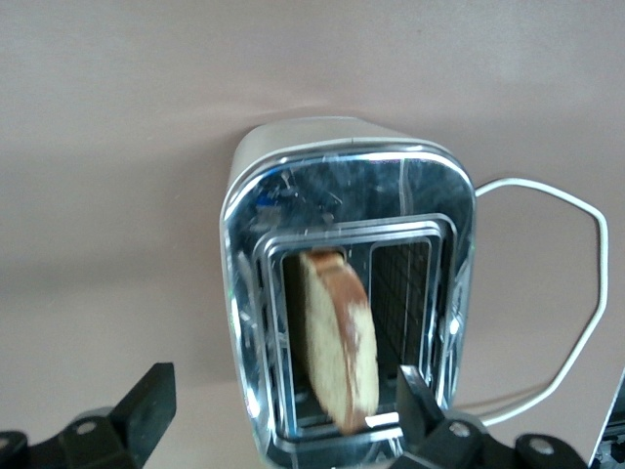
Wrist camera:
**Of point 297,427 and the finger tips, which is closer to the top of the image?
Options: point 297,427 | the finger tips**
the finger tips

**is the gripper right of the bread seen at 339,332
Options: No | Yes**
No

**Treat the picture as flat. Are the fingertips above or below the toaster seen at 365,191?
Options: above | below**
below

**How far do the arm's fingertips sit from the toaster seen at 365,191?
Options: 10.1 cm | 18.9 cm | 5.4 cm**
10.1 cm

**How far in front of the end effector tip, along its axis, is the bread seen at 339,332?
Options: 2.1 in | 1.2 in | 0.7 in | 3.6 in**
1.2 in

